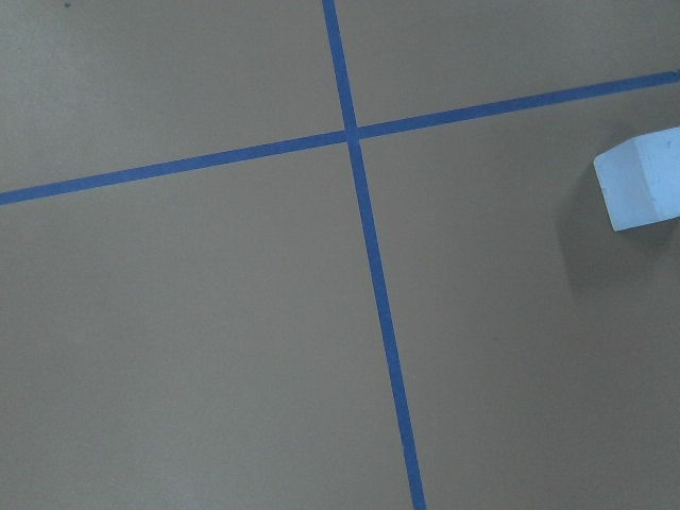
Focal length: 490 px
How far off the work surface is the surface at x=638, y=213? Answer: About 4.3 cm
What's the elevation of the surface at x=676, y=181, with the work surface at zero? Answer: About 6.1 cm
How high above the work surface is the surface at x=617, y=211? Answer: About 1.6 cm
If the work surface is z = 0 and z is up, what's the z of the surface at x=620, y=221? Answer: About 1.6 cm
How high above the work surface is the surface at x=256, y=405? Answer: About 0.0 cm
